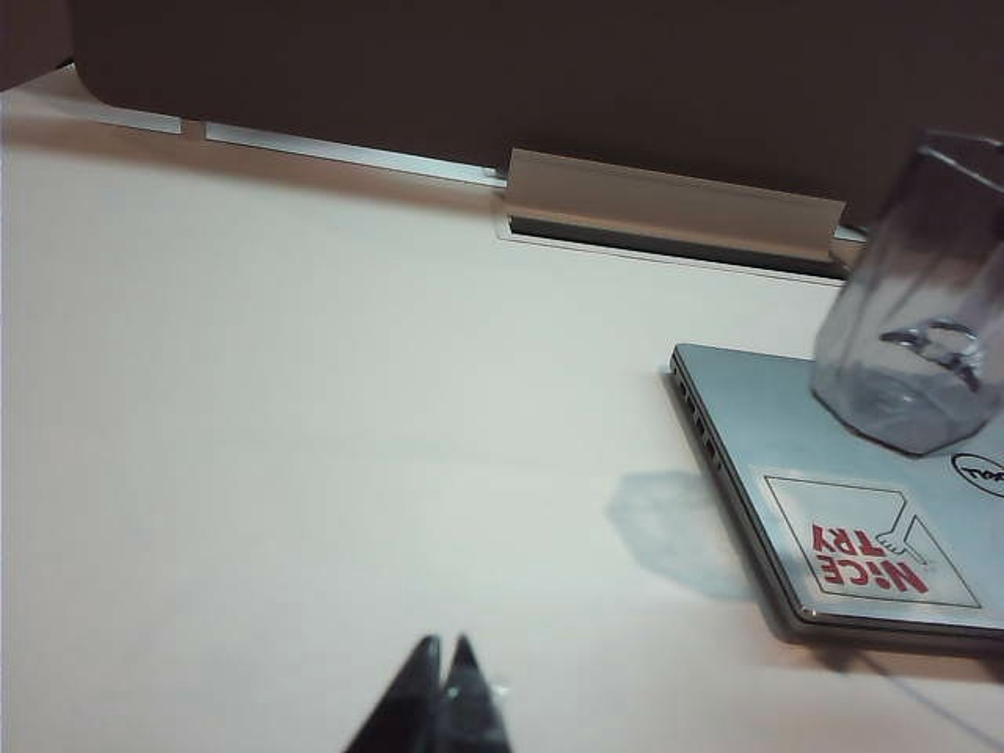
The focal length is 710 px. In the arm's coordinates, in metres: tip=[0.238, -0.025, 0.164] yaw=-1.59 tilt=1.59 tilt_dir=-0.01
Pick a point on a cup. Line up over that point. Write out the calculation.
Cup: pixel (918, 314)
Where the gripper would land: below the image
Offset right in the image ~ 0.147 m
Offset up in the image ~ 0.163 m
Image right, in the arm's axes = (cos(yaw), sin(yaw)) = (cos(-1.59), sin(-1.59)) = (-0.019, -1.000)
Image up, in the arm's axes = (-sin(yaw), cos(yaw)) = (1.000, -0.019)
Move = offset right * image right + offset up * image up = 0.147 * (-0.019, -1.000) + 0.163 * (1.000, -0.019) = (0.160, -0.150) m
Target = tip + move = (0.238, -0.025) + (0.160, -0.150) = (0.398, -0.175) m
Distance to move = sqrt(0.160**2 + (-0.150)**2) = 0.219 m
Already lined up (within 0.02 m)? 0.219 >= 0.02, so no
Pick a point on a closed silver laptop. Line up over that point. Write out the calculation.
Closed silver laptop: pixel (738, 457)
Where the gripper would land: below the image
Offset right in the image ~ 0.143 m
Offset up in the image ~ 0.249 m
Image right, in the arm's axes = (cos(yaw), sin(yaw)) = (cos(-1.59), sin(-1.59)) = (-0.019, -1.000)
Image up, in the arm's axes = (-sin(yaw), cos(yaw)) = (1.000, -0.019)
Move = offset right * image right + offset up * image up = 0.143 * (-0.019, -1.000) + 0.249 * (1.000, -0.019) = (0.246, -0.148) m
Target = tip + move = (0.238, -0.025) + (0.246, -0.148) = (0.484, -0.173) m
Distance to move = sqrt(0.246**2 + (-0.148)**2) = 0.287 m
Already lined up (within 0.02 m)? 0.287 >= 0.02, so no
